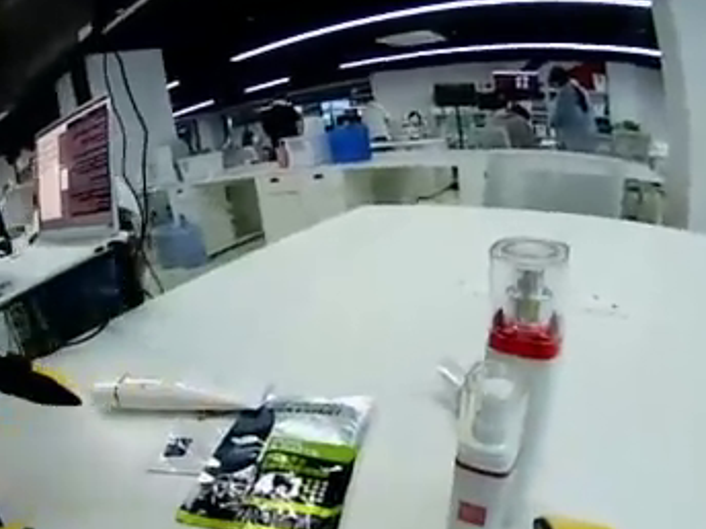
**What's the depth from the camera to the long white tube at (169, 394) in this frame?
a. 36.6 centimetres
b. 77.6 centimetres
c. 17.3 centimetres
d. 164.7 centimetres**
a

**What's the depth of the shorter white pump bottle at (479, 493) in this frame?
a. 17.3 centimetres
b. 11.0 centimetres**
a

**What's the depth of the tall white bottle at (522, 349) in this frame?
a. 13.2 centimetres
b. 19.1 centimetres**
b

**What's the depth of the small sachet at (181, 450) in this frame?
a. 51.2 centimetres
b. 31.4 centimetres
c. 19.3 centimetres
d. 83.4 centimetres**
b

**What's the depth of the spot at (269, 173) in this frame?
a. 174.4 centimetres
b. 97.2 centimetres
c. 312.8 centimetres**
c

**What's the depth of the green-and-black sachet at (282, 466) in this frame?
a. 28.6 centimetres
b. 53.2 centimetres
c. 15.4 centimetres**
a

